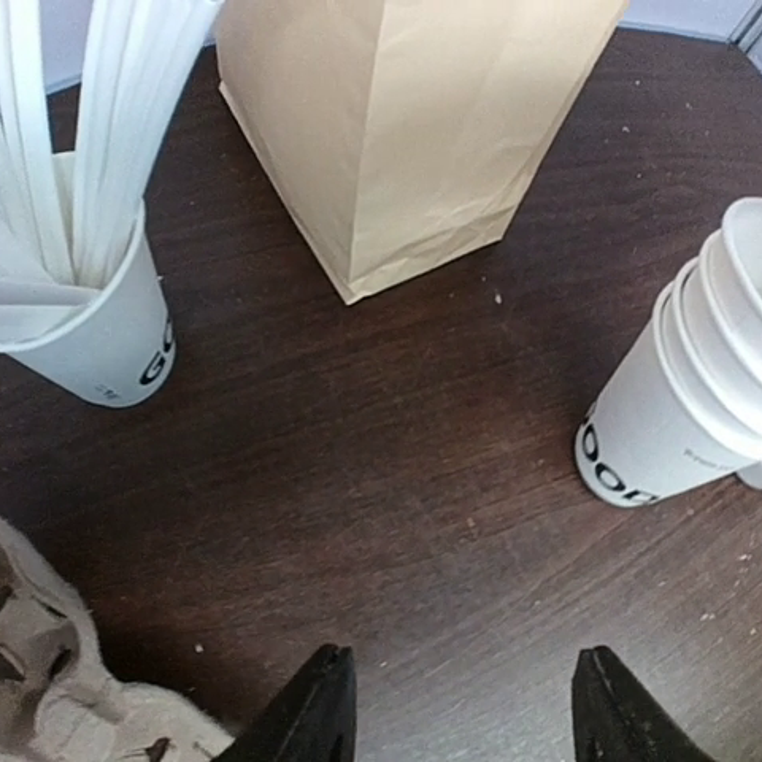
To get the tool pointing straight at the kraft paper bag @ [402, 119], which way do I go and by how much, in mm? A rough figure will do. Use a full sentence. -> The horizontal and vertical correction to target the kraft paper bag @ [402, 119] is 23 mm to the left and 105 mm up.
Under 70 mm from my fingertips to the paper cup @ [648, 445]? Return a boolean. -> False
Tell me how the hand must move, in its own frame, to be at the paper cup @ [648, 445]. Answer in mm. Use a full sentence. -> In the end effector's own frame, reaching the paper cup @ [648, 445] takes a move of 78 mm to the right, 22 mm down and 128 mm forward.
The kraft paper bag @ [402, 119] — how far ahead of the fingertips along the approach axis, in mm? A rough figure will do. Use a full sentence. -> Only counting the approach direction, the kraft paper bag @ [402, 119] is forward of the fingertip plane by 131 mm.
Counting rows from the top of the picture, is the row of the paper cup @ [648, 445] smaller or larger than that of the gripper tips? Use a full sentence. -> The row number is smaller for the paper cup @ [648, 445].
